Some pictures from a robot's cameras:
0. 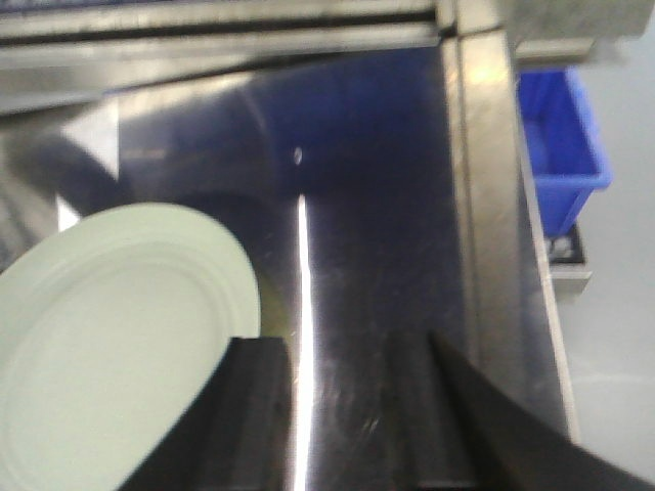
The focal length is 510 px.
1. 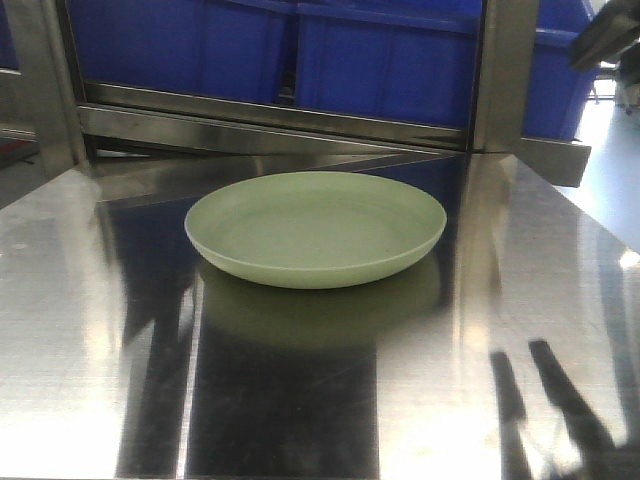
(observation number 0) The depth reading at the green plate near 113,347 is 327 mm.
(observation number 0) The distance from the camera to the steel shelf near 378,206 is 349 mm.
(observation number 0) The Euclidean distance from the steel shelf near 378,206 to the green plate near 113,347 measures 196 mm.
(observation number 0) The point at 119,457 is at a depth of 283 mm.
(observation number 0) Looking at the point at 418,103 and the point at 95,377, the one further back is the point at 418,103.
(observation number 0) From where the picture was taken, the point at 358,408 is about 271 mm away.
